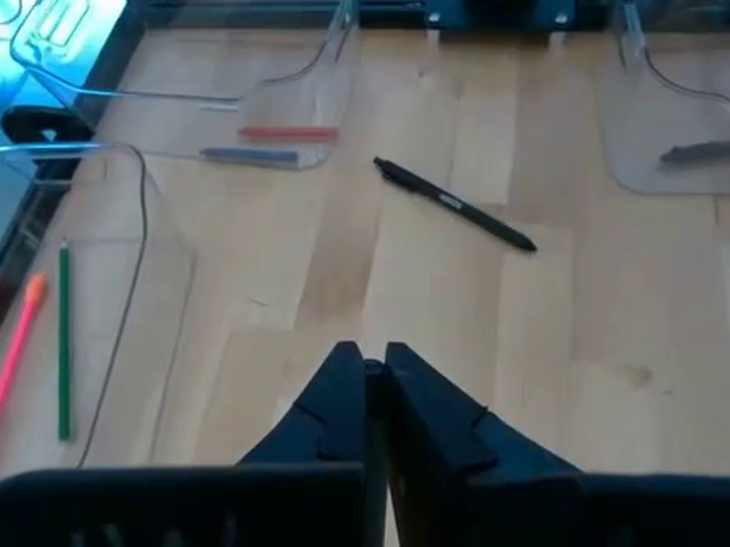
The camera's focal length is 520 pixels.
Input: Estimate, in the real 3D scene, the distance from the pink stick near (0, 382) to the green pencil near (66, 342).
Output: Around 2.1 inches.
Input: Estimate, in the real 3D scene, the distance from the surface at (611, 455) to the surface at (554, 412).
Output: Around 1.5 inches.
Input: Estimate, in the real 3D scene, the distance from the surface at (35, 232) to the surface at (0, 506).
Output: Around 18.6 inches.
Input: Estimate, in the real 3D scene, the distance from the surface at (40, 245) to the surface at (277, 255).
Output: Around 8.4 inches.
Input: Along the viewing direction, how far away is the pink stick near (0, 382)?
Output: About 14.3 inches from the camera.
